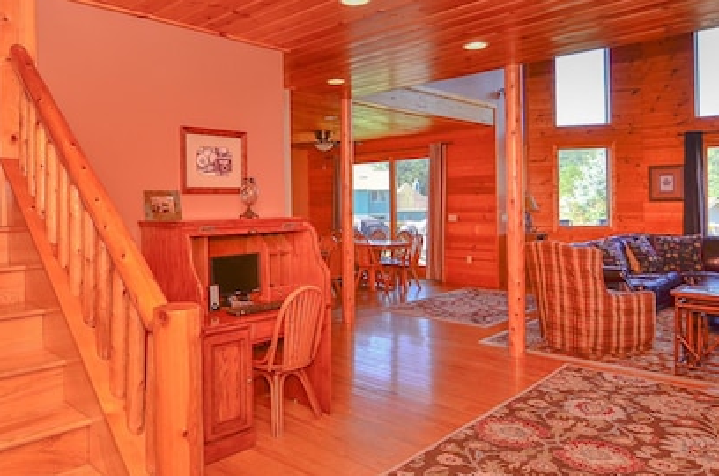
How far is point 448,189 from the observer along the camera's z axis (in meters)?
9.69

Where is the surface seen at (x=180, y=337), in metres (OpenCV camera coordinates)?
(-0.54, 0.30, 1.63)

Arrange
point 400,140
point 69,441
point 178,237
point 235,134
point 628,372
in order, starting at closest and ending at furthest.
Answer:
point 69,441 → point 178,237 → point 235,134 → point 628,372 → point 400,140

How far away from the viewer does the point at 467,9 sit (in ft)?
11.4

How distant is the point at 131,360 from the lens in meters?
1.81

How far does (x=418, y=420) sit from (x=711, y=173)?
7.92m

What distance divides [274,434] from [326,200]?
8.80 metres

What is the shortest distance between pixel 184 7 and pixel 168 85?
19.3 inches

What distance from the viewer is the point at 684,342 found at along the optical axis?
4.72 meters

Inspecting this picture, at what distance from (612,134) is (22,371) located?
984 cm

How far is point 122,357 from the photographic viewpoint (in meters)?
1.87

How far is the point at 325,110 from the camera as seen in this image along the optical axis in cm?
739

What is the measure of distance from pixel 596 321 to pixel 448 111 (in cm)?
385

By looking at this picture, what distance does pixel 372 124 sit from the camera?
8.54m

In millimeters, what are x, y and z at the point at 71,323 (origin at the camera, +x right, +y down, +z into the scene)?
(-1070, 316, 1981)

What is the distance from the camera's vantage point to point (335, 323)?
6.29 metres

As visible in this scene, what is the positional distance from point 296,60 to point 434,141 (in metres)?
5.44

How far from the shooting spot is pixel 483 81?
8.62m

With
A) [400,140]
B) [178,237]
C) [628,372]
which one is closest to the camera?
[178,237]

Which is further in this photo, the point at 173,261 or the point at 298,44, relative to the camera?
the point at 298,44

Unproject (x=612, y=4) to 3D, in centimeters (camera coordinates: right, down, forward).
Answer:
(153, -144, 348)

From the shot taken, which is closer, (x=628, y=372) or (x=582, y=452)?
(x=582, y=452)
